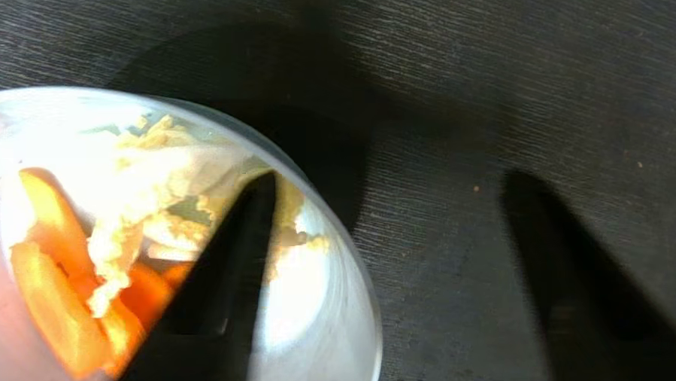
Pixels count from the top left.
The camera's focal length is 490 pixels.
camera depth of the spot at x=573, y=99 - 14.0 cm
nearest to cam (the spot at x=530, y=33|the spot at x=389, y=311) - the spot at x=530, y=33
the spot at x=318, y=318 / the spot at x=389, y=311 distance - 3.0 cm
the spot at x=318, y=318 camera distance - 15.1 cm
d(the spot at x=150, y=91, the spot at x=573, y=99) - 12.1 cm
